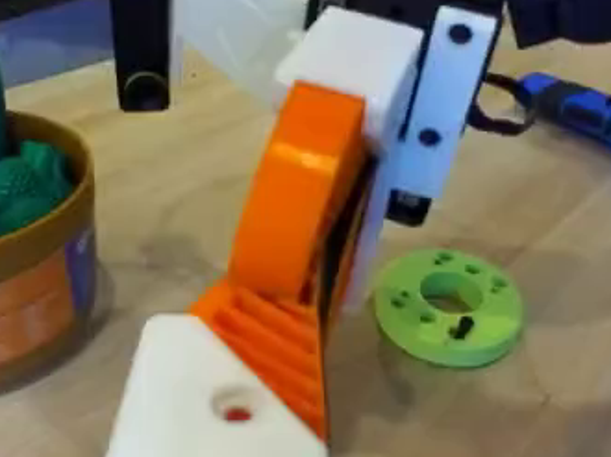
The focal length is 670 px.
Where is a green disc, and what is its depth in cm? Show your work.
Position in the image: (448, 308)
Edge pixels: (378, 285), (518, 331)
Size in the image = √((518 - 378)² + (331 - 285)²) = 147 px
Real size ≈ 8.6 cm
Depth = focal length × real size / size in the image = 670 × 8.6 / 147 = 39.2 cm
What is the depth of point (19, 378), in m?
0.35
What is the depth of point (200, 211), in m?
0.49
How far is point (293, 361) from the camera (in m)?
0.13
